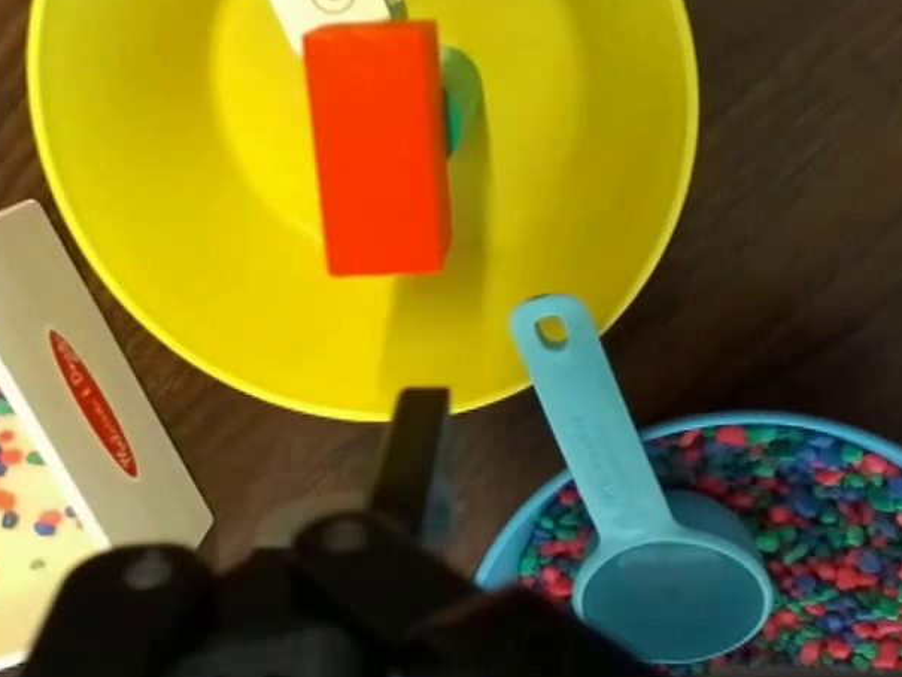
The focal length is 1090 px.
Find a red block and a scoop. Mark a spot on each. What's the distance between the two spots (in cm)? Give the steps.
Red block: pixel (373, 76), depth ~ 25.5 cm
Scoop: pixel (671, 579), depth ~ 33.9 cm
Gap across the image ~ 15.9 cm
Depth gap = 33.9 - 25.5 = 8.4 cm
Total distance = sqrt(gap across the image**2 + depth gap**2) = sqrt(15.9**2 + 8.4**2) = 18.0 cm
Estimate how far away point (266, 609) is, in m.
0.111
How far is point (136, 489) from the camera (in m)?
0.361
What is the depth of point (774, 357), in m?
0.376
